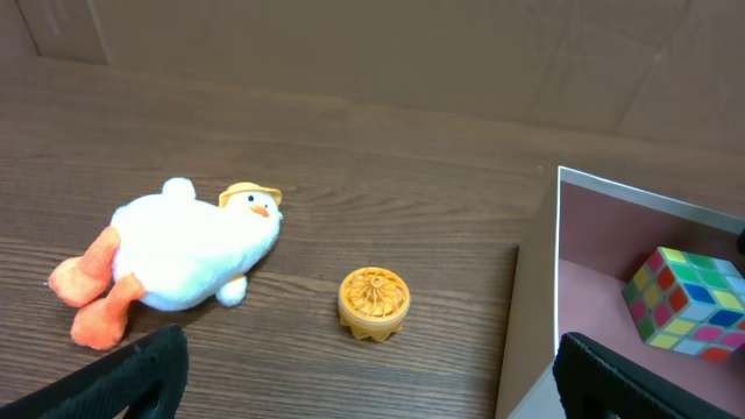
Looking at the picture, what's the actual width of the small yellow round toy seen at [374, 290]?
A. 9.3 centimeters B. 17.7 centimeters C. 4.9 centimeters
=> C
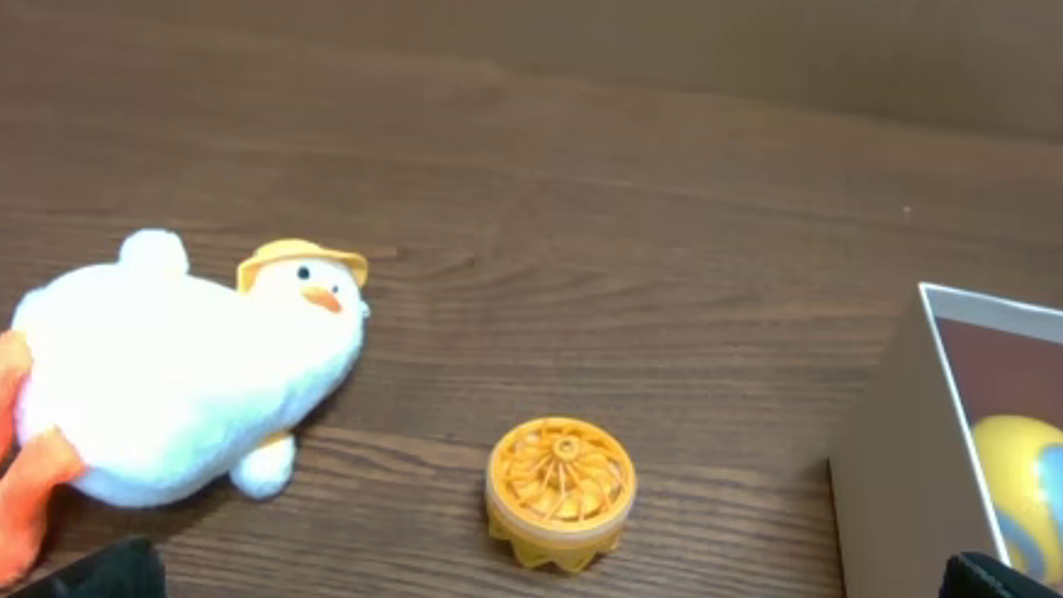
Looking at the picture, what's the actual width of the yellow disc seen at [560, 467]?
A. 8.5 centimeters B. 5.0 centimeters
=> B
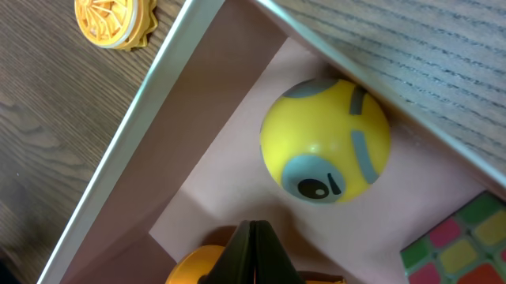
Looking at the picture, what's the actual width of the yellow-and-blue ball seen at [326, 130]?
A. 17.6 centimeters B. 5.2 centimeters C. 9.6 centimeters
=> B
